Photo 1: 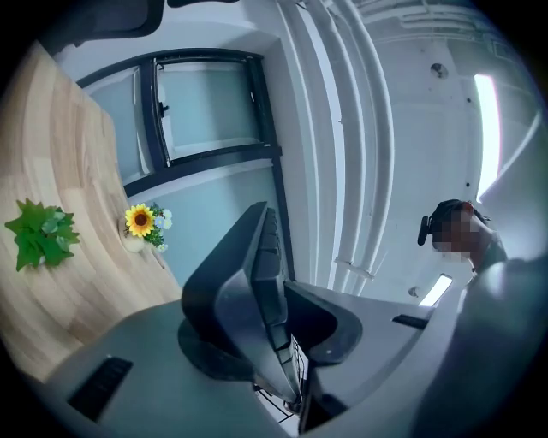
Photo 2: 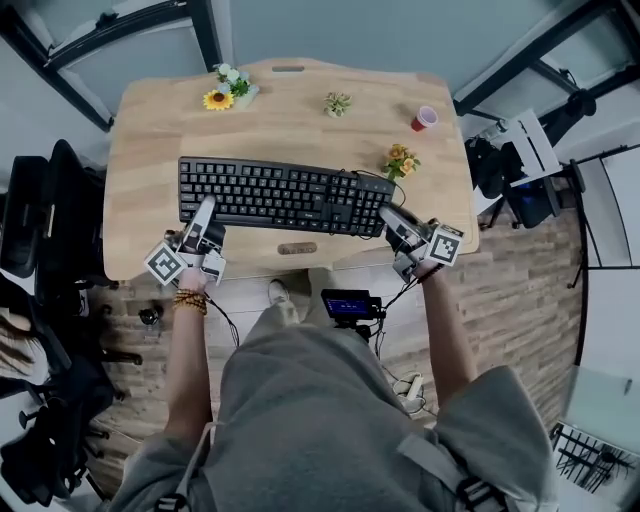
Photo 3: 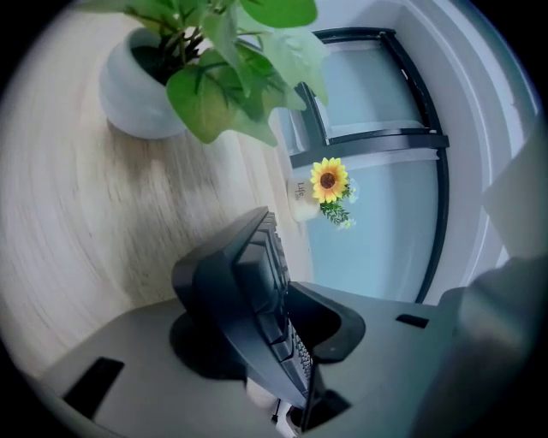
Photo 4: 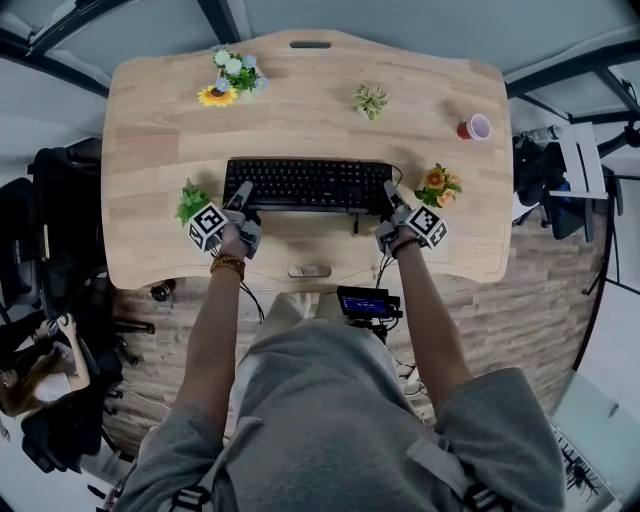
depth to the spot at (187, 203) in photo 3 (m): 0.078
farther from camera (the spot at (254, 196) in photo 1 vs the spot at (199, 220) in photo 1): spot at (254, 196) in photo 1
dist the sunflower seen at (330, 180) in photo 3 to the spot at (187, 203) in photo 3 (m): 0.278
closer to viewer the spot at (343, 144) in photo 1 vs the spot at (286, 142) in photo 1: spot at (343, 144) in photo 1
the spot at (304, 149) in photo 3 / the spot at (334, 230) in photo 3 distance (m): 0.578
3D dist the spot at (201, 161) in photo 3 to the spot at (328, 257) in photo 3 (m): 1.028
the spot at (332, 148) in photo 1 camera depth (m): 0.862
